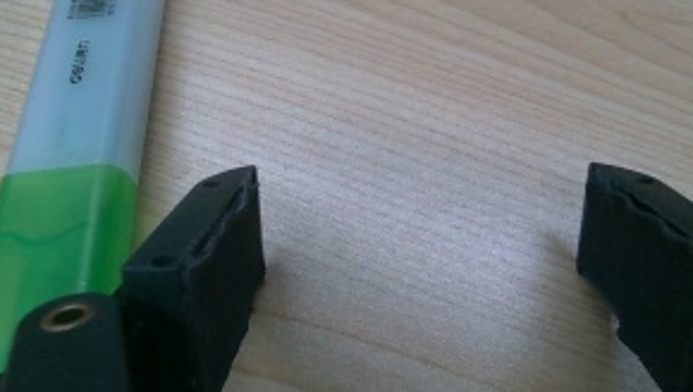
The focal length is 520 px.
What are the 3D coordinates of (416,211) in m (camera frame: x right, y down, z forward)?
(0.016, 0.003, 0.114)

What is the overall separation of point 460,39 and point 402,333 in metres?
0.079

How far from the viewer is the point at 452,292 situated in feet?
0.347

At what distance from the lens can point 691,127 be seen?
0.395 ft

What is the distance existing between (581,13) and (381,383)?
0.112 meters

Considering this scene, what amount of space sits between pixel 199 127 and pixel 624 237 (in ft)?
0.311

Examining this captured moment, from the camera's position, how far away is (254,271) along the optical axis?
0.327ft

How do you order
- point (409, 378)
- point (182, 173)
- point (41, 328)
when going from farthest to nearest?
point (182, 173), point (409, 378), point (41, 328)

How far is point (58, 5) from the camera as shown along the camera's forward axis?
0.127m

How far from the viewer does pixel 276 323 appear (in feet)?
0.344

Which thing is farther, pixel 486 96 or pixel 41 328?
pixel 486 96

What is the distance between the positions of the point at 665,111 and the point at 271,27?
10.4 cm

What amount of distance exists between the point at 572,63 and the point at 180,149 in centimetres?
10.1

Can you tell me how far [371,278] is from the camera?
4.26 inches

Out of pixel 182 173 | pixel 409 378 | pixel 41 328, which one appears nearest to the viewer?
pixel 41 328

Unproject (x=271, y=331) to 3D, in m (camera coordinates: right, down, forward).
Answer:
(-0.015, 0.026, 0.104)

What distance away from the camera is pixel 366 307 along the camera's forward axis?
0.346 ft

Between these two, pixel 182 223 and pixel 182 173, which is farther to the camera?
pixel 182 173

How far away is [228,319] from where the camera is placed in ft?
0.253

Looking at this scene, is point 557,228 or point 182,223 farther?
point 557,228

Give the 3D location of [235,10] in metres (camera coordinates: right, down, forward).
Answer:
(-0.031, -0.052, 0.144)

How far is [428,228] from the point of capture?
112mm

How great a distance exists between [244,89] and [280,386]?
0.071 m
